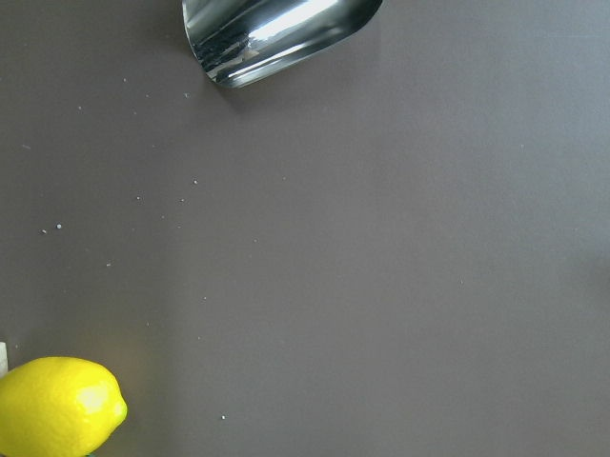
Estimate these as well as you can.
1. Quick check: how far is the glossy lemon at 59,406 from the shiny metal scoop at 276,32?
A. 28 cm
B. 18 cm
A. 28 cm
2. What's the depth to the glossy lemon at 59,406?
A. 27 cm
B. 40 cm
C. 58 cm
A. 27 cm
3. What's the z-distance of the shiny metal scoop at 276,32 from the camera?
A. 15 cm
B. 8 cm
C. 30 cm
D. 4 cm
C. 30 cm
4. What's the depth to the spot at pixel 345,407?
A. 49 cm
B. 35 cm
B. 35 cm
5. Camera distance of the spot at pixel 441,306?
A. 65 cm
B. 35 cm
B. 35 cm
